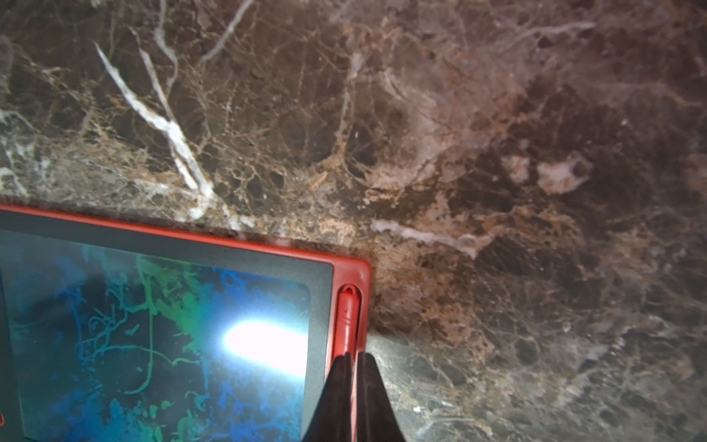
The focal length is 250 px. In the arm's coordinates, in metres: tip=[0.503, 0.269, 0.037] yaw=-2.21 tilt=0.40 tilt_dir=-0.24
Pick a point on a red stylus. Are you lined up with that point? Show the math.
Red stylus: pixel (346, 318)
Where the gripper would land: (357, 344)
Error right in the image ≈ -0.004 m
Error up in the image ≈ 0.013 m
Image right, in the arm's axes = (cos(yaw), sin(yaw)) = (cos(-2.21), sin(-2.21)) = (-0.597, -0.803)
Image up, in the arm's axes = (-sin(yaw), cos(yaw)) = (0.803, -0.597)
Move = error right · image right + error up · image up = -0.004 · (-0.597, -0.803) + 0.013 · (0.803, -0.597) = (0.013, -0.005) m
Goal = tip + move = (0.503, 0.269) + (0.013, -0.005) = (0.516, 0.264) m
Distance to move = √(0.013² + (-0.005)²) = 0.014 m
Lined up (within 0.02 m)? 0.014 < 0.02, so yes
